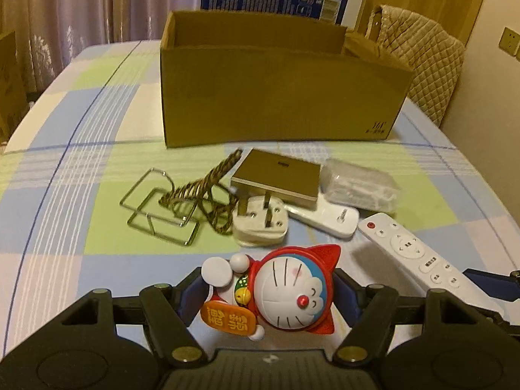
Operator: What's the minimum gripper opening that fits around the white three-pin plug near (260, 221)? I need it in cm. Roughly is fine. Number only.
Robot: 5
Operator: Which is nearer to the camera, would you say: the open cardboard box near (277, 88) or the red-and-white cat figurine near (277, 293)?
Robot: red-and-white cat figurine
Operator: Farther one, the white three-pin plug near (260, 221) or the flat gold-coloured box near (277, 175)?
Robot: flat gold-coloured box
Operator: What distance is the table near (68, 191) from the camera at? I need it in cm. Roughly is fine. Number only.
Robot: 26
